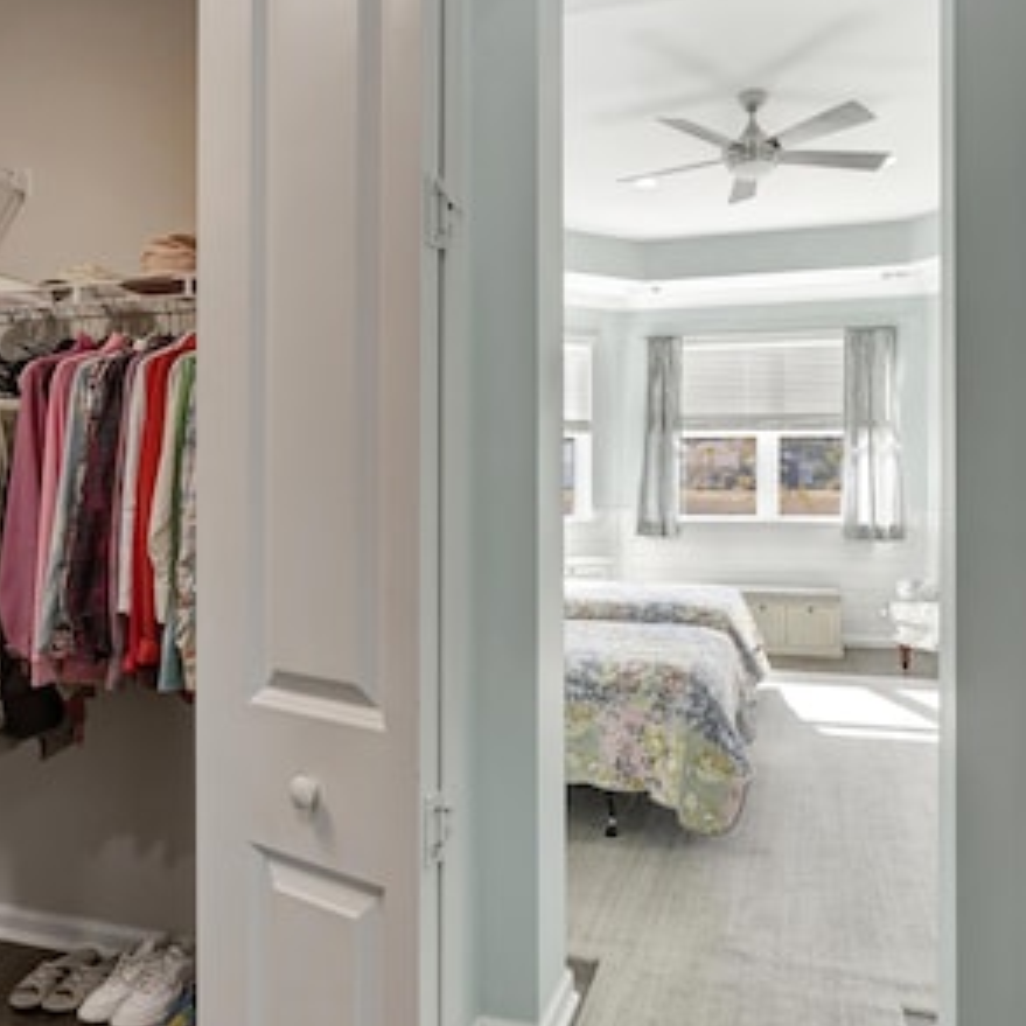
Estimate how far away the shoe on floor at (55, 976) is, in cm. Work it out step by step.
Edge pixels: (8, 1003), (115, 956)
True size ≈ 28.8 cm
Apparent size = √((115 − 8)² + (1003 − 956)²) = 117 px
Focal length ≈ 850 px
Distance = focal length × true size / apparent size = 850 × 28.8 / 117 = 209.2 cm
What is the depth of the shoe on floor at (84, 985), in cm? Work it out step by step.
Edge pixels: (103, 957), (51, 1014)
True size ≈ 18.7 cm
Apparent size = √((103 − 51)² + (1014 − 957)²) = 77 px
Distance = focal length × true size / apparent size = 850 × 18.7 / 77 = 206.4 cm
